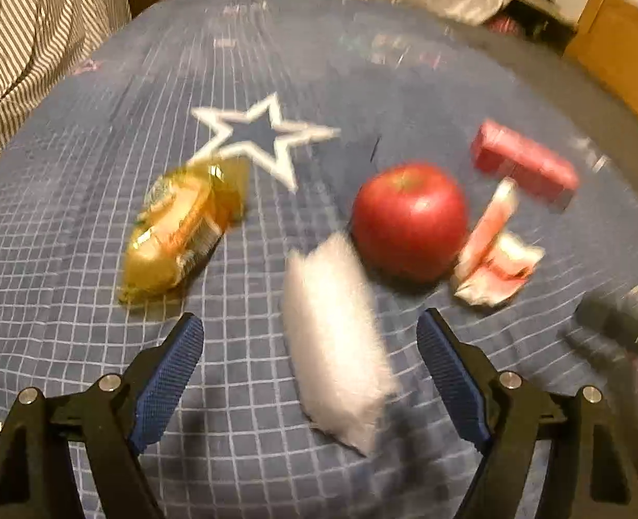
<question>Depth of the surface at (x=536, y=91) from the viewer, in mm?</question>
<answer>Roughly 514 mm.</answer>
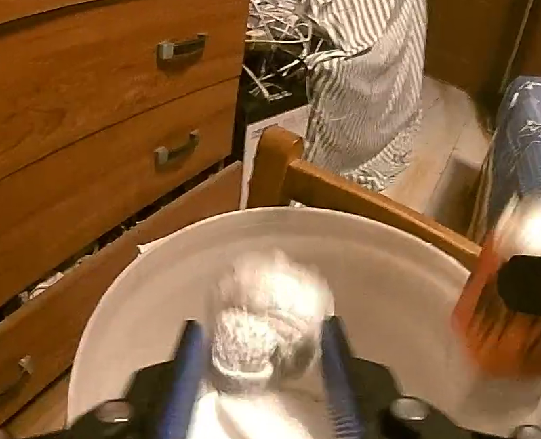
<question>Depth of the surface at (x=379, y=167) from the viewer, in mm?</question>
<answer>Roughly 1332 mm.</answer>
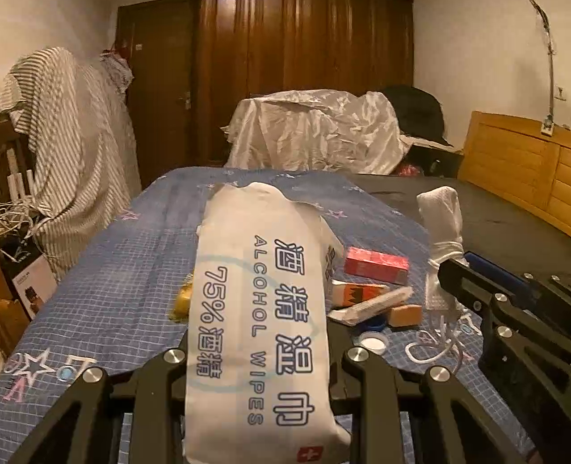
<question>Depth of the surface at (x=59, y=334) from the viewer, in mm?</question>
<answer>Roughly 268 mm.</answer>
